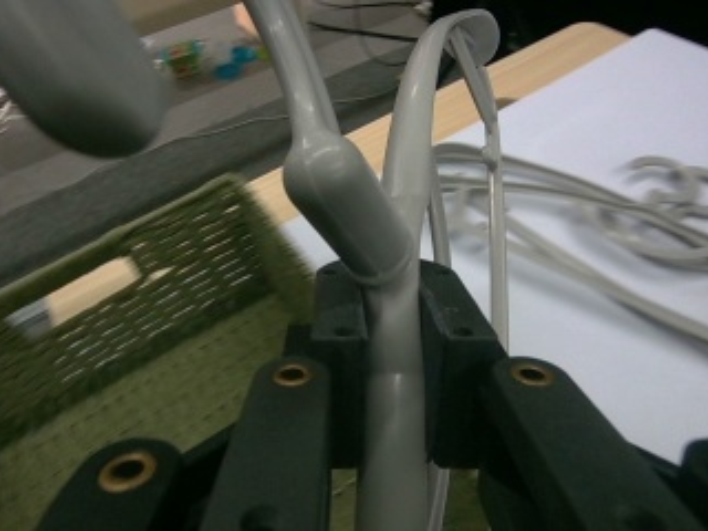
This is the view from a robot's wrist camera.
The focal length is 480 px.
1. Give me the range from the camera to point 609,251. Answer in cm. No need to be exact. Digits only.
42
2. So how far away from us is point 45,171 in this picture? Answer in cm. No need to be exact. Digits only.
153
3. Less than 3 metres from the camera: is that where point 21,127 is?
yes
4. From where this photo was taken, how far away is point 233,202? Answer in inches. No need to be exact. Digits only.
14
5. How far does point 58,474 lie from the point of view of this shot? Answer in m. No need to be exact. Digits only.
0.33
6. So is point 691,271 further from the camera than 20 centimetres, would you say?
yes
